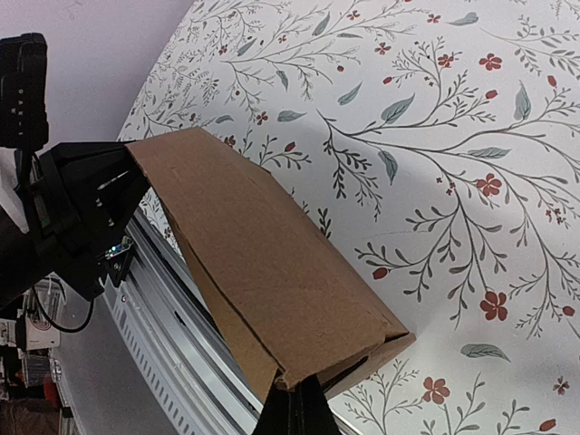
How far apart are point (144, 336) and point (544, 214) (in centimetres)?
41.1

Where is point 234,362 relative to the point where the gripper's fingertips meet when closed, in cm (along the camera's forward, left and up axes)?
(15.7, 5.2, -7.8)

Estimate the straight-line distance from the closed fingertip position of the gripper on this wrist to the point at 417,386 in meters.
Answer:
0.118

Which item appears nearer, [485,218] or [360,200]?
[485,218]

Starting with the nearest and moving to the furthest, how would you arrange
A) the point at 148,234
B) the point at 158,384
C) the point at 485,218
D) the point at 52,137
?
the point at 485,218
the point at 158,384
the point at 148,234
the point at 52,137

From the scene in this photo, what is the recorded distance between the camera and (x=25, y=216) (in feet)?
0.407

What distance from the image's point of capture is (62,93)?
444mm

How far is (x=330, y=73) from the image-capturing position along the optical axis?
10.10 inches

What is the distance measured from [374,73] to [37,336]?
2.687 feet

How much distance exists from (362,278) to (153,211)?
28.8 centimetres

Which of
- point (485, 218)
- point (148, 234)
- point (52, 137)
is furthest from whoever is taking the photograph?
point (52, 137)

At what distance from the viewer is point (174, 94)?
1.382 feet

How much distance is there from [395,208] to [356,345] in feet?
0.395

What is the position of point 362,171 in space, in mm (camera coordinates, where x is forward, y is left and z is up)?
(219, -51, 32)

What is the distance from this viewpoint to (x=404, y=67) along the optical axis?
8.47 inches

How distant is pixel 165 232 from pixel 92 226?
0.194m

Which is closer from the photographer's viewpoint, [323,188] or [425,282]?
[425,282]

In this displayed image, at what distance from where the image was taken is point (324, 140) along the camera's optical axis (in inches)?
9.62

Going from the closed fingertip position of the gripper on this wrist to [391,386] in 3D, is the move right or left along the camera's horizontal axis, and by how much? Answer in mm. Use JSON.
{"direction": "right", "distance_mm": 64}

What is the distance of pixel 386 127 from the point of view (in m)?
0.216

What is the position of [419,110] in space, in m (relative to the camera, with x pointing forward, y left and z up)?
(0.202, -0.093, 0.076)

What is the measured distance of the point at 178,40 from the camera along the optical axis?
1.576 ft

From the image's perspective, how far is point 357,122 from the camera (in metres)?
0.230

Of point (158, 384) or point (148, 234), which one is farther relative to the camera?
point (148, 234)

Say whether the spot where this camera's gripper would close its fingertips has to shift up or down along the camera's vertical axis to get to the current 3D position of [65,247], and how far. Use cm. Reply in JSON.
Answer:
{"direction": "up", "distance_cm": 3.6}

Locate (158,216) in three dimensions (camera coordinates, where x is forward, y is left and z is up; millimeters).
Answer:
(365, 167, -1)

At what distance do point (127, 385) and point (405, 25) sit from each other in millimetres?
531
